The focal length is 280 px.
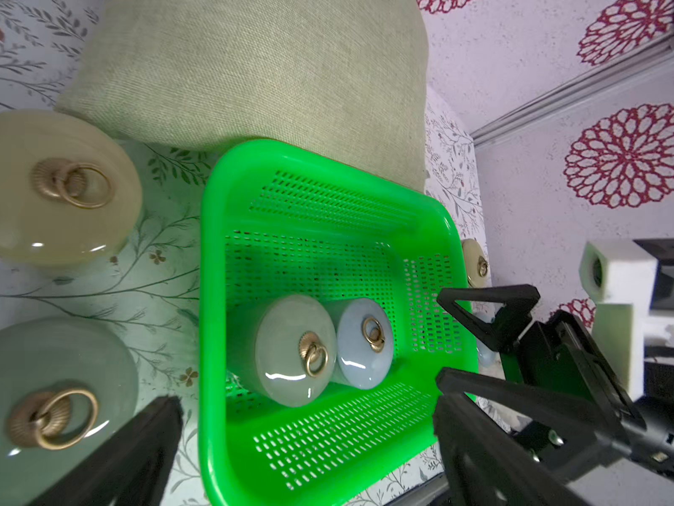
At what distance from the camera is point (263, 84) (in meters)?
0.211

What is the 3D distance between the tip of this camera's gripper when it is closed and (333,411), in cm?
25.3

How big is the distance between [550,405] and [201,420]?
20.6 cm

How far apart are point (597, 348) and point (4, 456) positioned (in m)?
0.339

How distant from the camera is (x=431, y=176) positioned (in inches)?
23.99

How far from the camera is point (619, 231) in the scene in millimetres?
659

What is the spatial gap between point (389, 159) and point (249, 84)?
17.2 cm

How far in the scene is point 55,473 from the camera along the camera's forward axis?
0.119 meters

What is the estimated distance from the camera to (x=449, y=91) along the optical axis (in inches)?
28.01

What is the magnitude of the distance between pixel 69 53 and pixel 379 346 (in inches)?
14.07

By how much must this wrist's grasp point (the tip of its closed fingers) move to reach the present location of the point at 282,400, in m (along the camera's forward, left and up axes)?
(0.107, 0.033, -0.050)

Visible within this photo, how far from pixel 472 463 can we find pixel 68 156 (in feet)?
0.705

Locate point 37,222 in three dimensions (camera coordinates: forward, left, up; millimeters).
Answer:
(124, 144, 14)

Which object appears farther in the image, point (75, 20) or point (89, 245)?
point (75, 20)

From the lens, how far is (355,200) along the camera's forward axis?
32.1cm

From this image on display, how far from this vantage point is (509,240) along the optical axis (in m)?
0.812

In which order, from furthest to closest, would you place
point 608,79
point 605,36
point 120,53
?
point 608,79
point 605,36
point 120,53

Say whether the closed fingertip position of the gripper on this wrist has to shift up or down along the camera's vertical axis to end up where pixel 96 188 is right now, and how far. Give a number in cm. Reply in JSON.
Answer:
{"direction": "up", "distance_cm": 8.3}

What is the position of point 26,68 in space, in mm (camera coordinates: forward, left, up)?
(198, 241, 135)

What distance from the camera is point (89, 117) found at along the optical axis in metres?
0.169

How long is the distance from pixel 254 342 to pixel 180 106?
0.541 feet

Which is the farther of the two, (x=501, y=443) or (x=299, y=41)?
(x=299, y=41)

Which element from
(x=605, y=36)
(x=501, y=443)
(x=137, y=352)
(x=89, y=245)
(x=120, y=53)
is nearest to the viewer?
(x=501, y=443)

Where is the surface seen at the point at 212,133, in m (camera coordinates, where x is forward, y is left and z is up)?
(0.211, 0.097, 0.086)

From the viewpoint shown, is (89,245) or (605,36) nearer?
(89,245)

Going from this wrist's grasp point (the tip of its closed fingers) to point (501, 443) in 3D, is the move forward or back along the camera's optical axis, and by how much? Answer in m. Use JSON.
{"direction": "back", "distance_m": 0.019}

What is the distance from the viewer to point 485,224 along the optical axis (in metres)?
0.862
